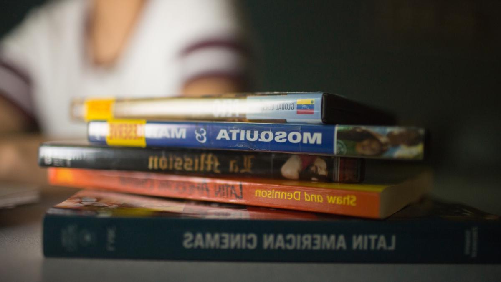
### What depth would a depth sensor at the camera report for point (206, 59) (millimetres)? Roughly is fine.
Approximately 413 mm.

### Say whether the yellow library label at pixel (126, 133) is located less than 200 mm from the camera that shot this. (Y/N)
N

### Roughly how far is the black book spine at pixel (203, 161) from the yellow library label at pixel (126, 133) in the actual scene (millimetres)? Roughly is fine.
About 52 mm, straight-line.

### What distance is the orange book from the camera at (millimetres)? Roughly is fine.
Depth: 273 mm.

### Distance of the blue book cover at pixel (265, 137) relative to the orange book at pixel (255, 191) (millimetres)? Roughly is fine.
My estimate is 32 mm.

